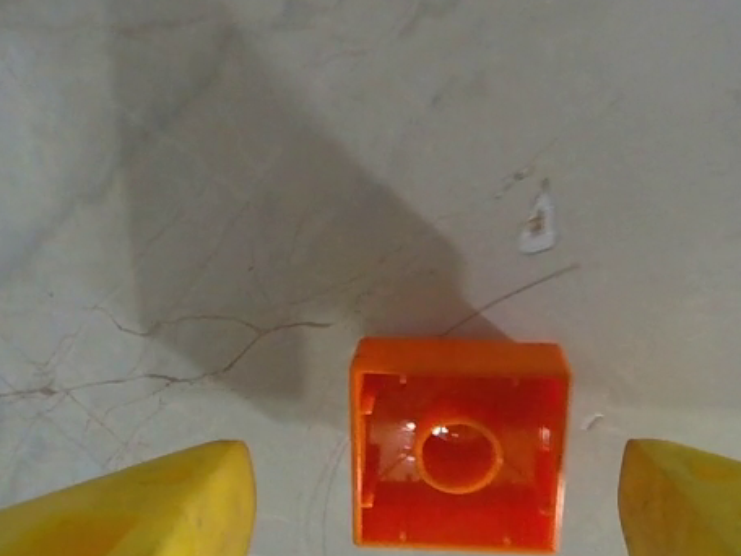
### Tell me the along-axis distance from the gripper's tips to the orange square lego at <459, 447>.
0.7 cm

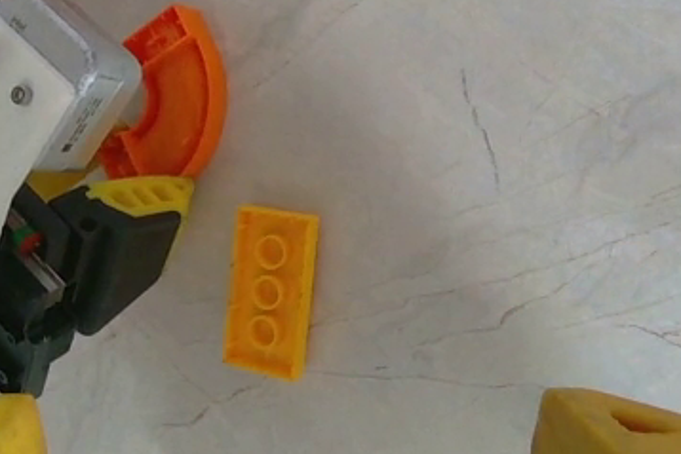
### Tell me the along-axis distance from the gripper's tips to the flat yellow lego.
17.0 cm

